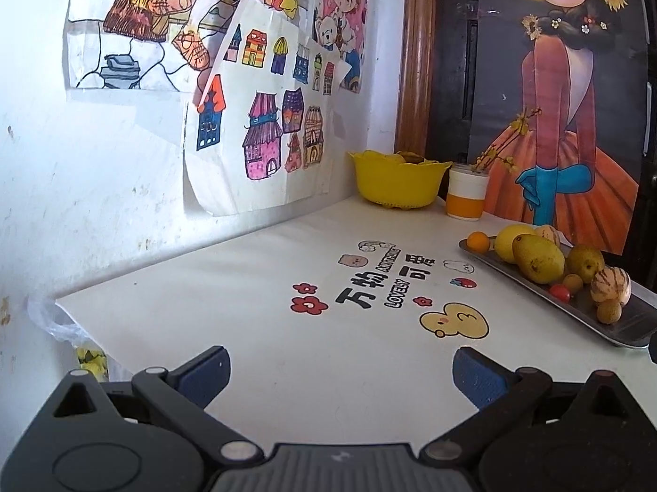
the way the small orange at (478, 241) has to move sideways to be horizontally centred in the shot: left.
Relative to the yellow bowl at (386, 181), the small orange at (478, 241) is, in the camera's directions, 10.0 centimeters to the right, 12.5 centimeters down and 19.4 centimeters back.
